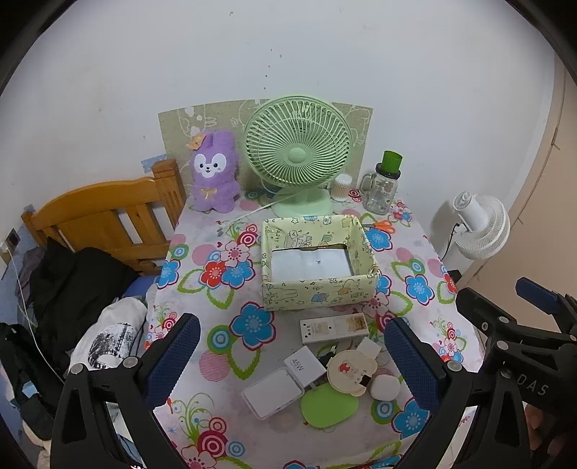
Camera-wise, the white charger block at [301, 367] or the green desk fan at [298, 155], which is closer? The white charger block.
Which one is closer up, the white floor fan at [480, 231] or the long white remote-like case at [334, 327]? The long white remote-like case.
Compute the depth of the spot at [340, 413] in camera coordinates. 10.9 in.
I want to know how far the spot at [258, 189] is from the green desk fan at [298, 155]. 12.4 in.
If I drew a straight line from the flat white box at [272, 391] to the white floor fan at [480, 231], how long would it be? 35.3 in.
Tell me how far into the scene the flat white box at [272, 391] sits, measured from the camera. 11.2 in.
Say the depth of the spot at [176, 89]. 15.8 in.
